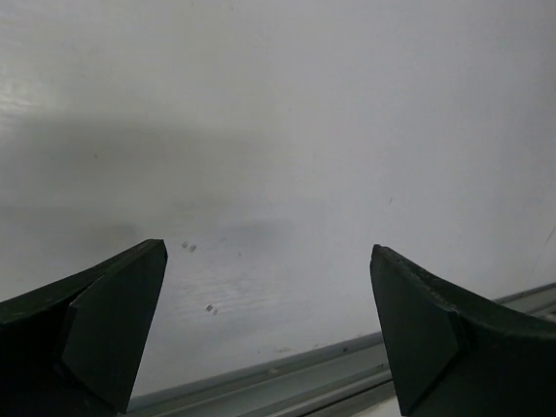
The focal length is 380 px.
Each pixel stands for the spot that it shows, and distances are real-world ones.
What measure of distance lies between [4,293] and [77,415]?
10.7 centimetres

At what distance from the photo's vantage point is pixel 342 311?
28.5 centimetres

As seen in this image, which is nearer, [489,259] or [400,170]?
[400,170]

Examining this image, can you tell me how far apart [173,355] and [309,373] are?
114mm

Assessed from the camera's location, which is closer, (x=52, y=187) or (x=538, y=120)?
(x=52, y=187)

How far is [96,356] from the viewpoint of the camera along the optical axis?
9.7 centimetres

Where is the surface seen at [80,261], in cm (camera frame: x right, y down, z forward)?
(-9.4, 2.5, 18.1)

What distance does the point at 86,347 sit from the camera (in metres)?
0.092

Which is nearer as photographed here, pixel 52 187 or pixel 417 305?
pixel 417 305

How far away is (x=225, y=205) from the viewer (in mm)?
219

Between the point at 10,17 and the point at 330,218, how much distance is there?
200mm

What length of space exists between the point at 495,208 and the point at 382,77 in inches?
8.30

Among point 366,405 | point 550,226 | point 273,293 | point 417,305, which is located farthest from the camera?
point 550,226

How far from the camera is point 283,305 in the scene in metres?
0.253

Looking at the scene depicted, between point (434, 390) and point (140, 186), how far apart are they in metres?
0.157

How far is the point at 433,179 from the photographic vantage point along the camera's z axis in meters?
0.322

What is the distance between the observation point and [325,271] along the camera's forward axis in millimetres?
269

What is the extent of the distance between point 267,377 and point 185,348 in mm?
71

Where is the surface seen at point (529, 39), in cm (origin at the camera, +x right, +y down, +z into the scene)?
(25.2, -17.0, 37.7)

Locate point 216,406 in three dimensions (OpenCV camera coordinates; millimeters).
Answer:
(-39, 126, 241)

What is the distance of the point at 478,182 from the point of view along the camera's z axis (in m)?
0.363

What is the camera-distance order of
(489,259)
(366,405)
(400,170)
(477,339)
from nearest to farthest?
(477,339)
(400,170)
(366,405)
(489,259)

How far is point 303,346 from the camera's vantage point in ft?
0.884
